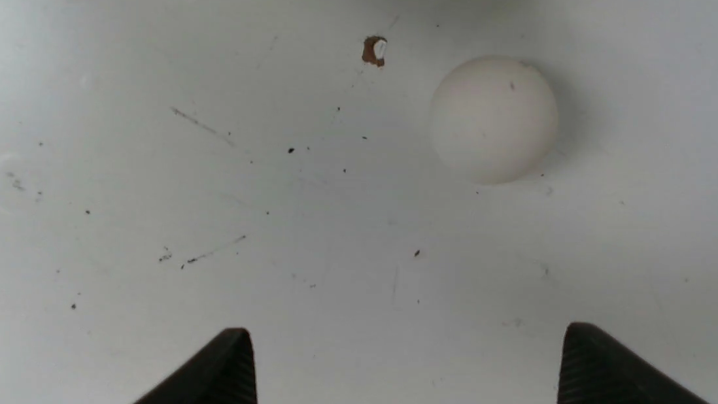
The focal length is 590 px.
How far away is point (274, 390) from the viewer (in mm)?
224

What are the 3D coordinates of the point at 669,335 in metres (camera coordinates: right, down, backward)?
(0.123, 0.053, -0.229)

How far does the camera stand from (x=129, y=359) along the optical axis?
0.717 ft

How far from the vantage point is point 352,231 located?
215 mm

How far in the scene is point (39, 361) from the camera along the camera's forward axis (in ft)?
0.711

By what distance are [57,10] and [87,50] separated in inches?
0.57

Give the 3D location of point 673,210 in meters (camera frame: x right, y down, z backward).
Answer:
(0.119, 0.003, -0.220)

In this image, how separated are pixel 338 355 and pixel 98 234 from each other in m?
0.095

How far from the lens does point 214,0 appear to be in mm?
198

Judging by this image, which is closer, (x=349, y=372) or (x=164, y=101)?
(x=164, y=101)

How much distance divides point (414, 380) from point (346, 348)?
1.17 inches

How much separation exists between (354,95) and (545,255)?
0.093 metres

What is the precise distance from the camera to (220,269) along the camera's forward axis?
21.4cm

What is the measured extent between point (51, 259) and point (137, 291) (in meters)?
0.030

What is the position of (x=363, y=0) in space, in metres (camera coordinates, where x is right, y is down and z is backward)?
(0.002, -0.067, -0.200)

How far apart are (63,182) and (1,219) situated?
2.4cm

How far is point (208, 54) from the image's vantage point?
201 mm

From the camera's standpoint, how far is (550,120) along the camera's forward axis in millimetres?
178

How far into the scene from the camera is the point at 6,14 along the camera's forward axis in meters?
0.196
